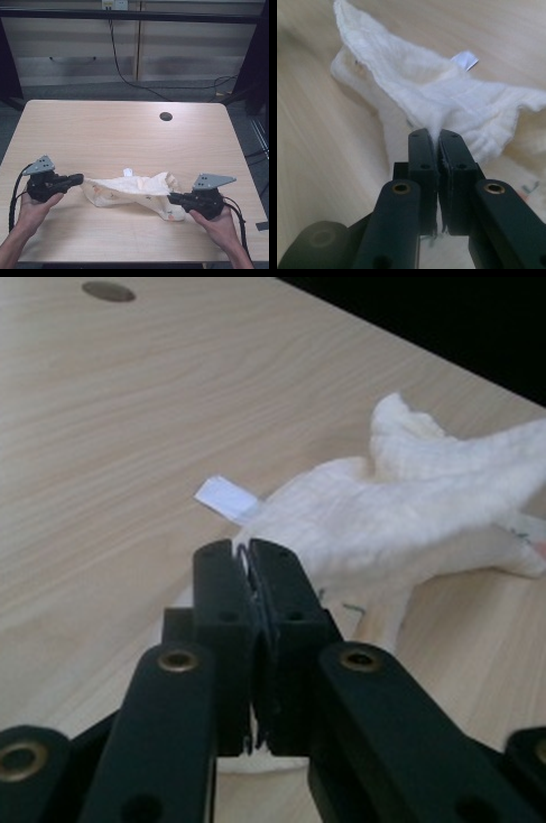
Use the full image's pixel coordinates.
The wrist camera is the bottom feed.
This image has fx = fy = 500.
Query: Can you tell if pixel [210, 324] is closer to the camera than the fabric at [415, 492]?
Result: Nope.
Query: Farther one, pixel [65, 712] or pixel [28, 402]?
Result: Pixel [28, 402].
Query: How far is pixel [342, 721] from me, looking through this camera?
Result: 6.3 centimeters.
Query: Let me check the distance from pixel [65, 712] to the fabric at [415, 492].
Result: 16.8 centimeters.
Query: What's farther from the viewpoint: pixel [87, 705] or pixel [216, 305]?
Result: Pixel [216, 305].
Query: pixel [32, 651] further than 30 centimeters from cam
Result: Nope.
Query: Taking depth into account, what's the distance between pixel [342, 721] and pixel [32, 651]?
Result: 14.7 centimeters.
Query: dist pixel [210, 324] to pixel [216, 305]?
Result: 5.4 centimeters.
